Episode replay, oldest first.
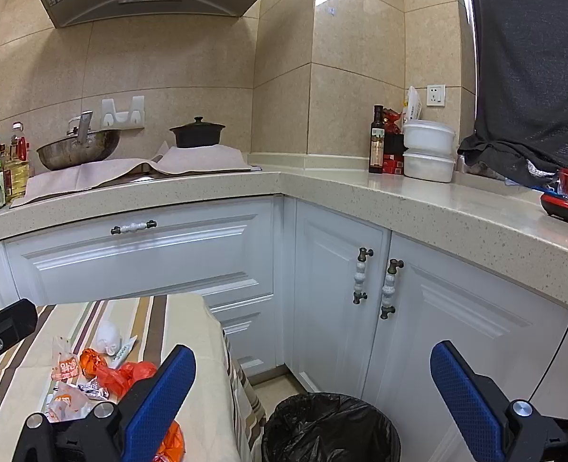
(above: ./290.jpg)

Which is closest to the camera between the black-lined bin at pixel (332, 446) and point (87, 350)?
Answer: Point (87, 350)
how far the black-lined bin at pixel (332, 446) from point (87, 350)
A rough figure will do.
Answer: 54 cm
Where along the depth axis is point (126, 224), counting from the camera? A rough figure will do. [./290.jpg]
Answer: 65 cm
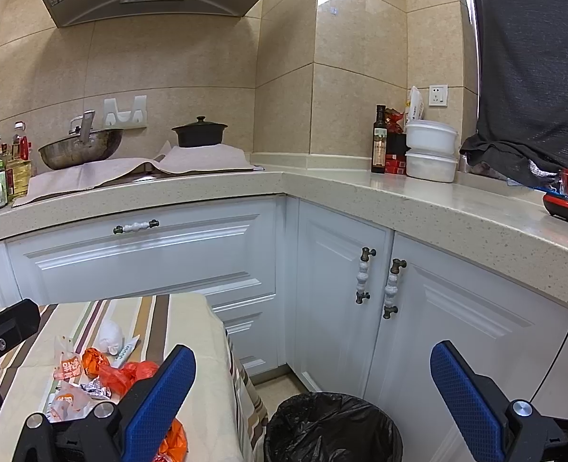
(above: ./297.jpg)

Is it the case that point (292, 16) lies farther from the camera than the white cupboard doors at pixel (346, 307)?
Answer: Yes
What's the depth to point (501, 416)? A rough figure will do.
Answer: 5 cm
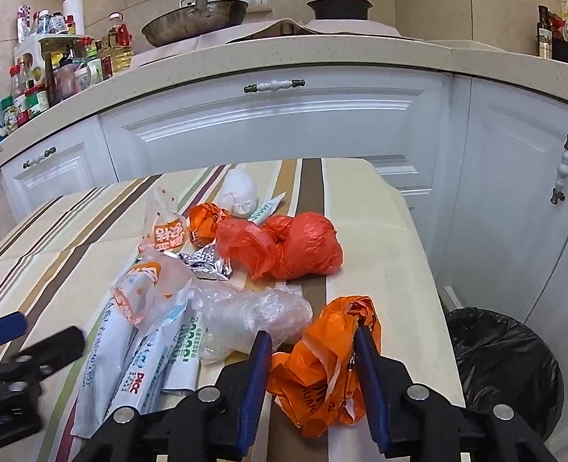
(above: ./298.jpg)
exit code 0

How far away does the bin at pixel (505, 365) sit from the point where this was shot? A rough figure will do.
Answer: 37 cm
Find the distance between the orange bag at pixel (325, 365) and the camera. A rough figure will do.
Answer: 10 cm
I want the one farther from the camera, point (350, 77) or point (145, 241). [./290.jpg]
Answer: Point (350, 77)
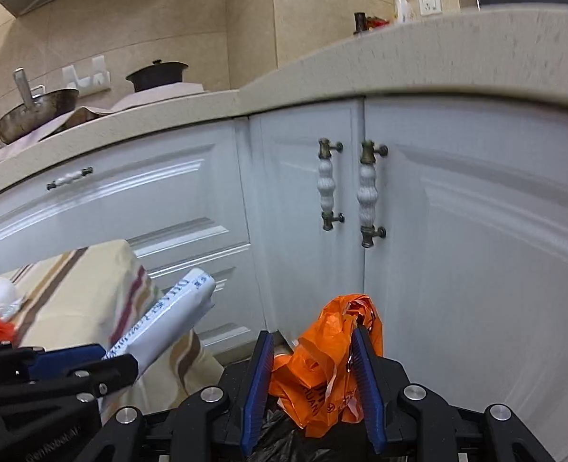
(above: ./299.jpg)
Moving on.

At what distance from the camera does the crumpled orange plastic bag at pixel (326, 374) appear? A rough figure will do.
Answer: 10 cm
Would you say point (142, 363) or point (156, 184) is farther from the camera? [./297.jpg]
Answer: Point (156, 184)
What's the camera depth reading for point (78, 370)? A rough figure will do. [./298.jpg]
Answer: 16 cm
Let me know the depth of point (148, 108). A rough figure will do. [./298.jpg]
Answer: 54 cm
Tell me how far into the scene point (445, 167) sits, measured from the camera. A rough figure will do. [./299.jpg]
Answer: 22 cm
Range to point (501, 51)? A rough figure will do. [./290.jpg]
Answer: 69 cm
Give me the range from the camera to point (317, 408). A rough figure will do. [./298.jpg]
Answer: 9 cm
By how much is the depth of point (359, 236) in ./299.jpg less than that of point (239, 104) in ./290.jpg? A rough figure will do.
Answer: 91 cm
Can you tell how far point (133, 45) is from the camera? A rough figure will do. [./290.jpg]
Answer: 96 cm
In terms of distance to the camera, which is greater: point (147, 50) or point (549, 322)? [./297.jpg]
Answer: Point (147, 50)
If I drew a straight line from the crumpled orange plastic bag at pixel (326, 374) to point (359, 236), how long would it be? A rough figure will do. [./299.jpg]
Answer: 28 cm
